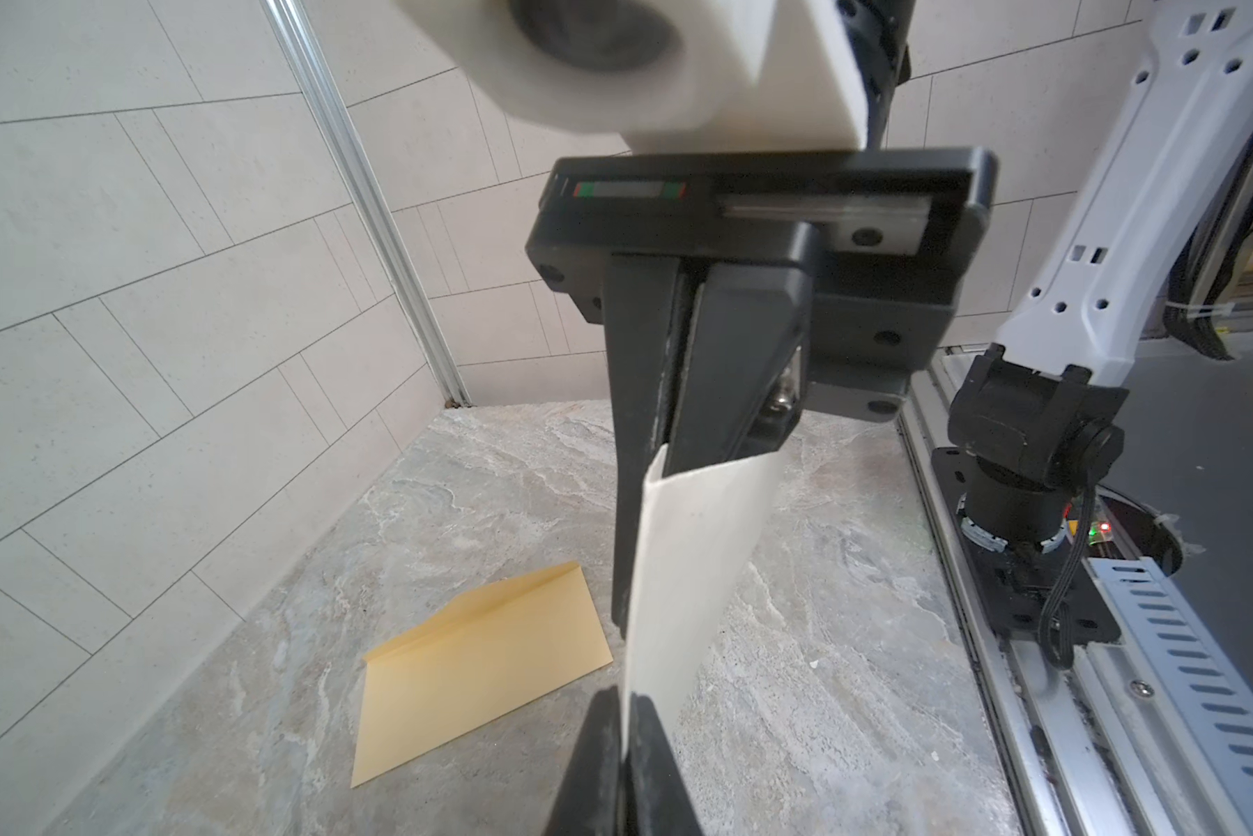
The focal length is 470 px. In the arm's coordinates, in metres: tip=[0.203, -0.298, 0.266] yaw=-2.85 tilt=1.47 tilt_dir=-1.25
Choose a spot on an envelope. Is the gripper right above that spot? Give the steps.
Envelope: pixel (515, 636)
Going straight down, the gripper lands: below the picture
Gap right in the picture ≈ -0.156 m
Gap up in the picture ≈ 0.228 m
Picture right, in the arm's axes = (cos(yaw), sin(yaw)) = (cos(-2.85), sin(-2.85)) = (-0.958, -0.287)
Picture up, in the arm's axes = (-sin(yaw), cos(yaw)) = (0.287, -0.958)
Move = gap right × picture right + gap up × picture up = -0.156 × (-0.958, -0.287) + 0.228 × (0.287, -0.958) = (0.215, -0.174) m
New position = tip + move = (0.203, -0.298) + (0.215, -0.174) = (0.418, -0.472) m
Distance to move = √(0.215² + (-0.174)²) = 0.277 m
Lined up (within 0.02 m)? 0.277 ≥ 0.02, so no
